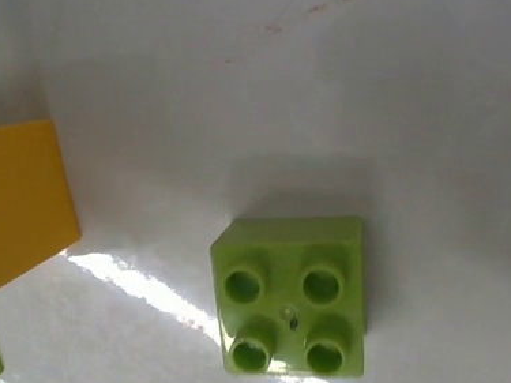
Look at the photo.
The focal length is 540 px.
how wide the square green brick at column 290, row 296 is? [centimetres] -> About 3.1 centimetres.
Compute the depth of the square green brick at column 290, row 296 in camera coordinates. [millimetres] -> About 112 millimetres.
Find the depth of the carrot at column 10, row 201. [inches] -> About 4.6 inches.
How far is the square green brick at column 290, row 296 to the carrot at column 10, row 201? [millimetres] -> About 64 millimetres.
